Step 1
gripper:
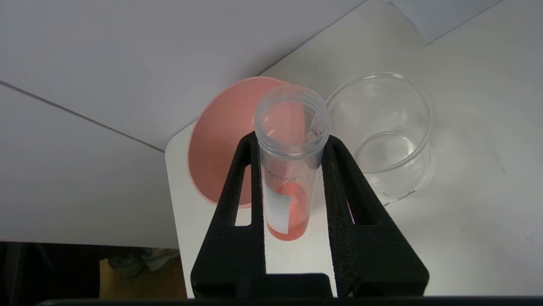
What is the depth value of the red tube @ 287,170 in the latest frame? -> About 118mm from the camera.
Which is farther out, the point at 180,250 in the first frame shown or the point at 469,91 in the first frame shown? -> The point at 180,250 in the first frame shown is more distant.
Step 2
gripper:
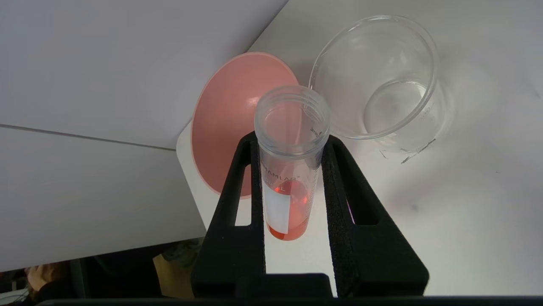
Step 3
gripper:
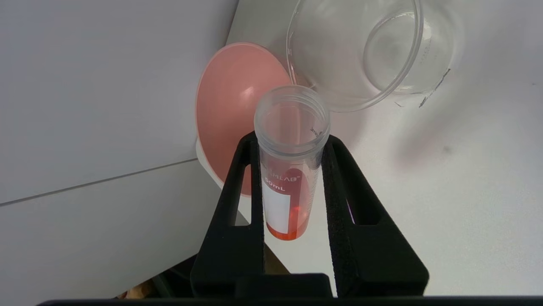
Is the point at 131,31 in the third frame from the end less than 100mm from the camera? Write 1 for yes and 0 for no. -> 0
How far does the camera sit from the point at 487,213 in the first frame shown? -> 232mm.
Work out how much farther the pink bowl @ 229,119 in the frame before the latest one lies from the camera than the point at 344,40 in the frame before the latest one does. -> I'd say 151mm.
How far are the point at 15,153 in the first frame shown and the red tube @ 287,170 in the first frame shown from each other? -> They're about 436mm apart.
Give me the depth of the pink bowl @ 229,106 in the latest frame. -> I'd say 326mm.
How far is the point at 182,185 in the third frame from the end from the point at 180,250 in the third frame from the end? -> I get 93mm.
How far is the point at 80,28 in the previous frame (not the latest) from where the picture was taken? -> Close to 265mm.
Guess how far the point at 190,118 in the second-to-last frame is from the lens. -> The depth is 443mm.
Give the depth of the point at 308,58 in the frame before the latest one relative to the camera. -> Maybe 326mm.
